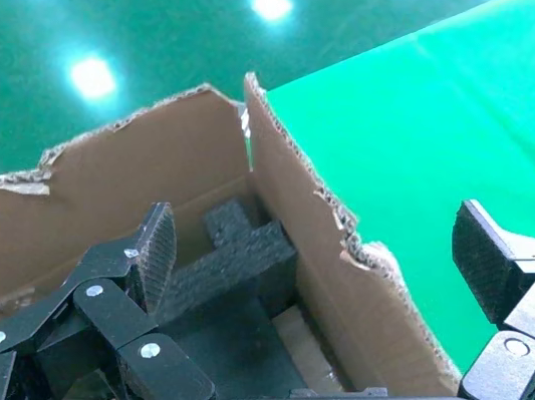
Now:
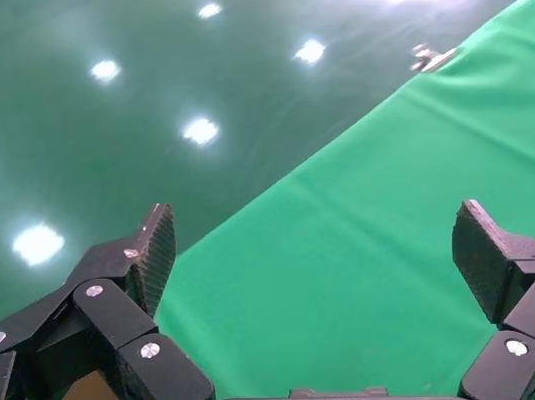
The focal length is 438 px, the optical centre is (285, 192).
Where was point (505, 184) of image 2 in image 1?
out of view
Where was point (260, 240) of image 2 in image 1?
[377, 88]
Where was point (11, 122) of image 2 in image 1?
out of view
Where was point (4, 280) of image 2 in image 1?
[120, 61]
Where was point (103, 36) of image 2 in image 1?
out of view
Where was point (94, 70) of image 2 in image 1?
out of view
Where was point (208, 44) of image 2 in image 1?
out of view
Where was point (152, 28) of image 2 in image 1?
out of view
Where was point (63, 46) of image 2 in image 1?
out of view
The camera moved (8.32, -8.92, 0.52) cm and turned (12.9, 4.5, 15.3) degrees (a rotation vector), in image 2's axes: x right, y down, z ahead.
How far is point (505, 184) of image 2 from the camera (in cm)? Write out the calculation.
Match in image 1: out of view, so can't triangulate
Depth by eye ≈ 60.6 cm
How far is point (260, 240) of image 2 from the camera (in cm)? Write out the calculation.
Match in image 1: (377, 88)
Lens distortion: small
Corrected for the turn = (377, 88) rotated by (-12.9, -4.5, -15.3) degrees = (323, 173)
Disparity in y = 173 - 240 = -67 px
Pixels from centre = 173 - 192 = -19 px
Depth = (focal length * move down - pixels from centre * move ahead) / disparity = (438 * (-8.92) - (-19) * 0.52) / (-67) = (-3906.96 - (-9.88)) / (-67) = -3897.08 / (-67) = 58.2 cm
